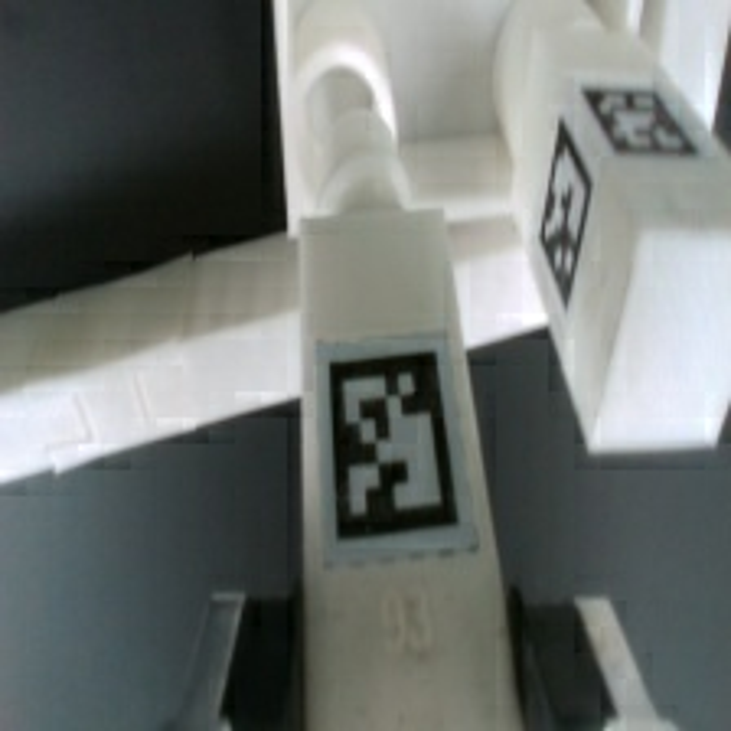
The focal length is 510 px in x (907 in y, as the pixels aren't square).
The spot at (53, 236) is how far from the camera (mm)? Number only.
184
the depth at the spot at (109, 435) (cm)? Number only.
17.9
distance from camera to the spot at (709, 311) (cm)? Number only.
10.6
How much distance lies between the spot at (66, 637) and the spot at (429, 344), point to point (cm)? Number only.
24.9
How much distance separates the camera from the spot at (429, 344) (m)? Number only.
0.085
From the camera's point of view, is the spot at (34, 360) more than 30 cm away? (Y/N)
N
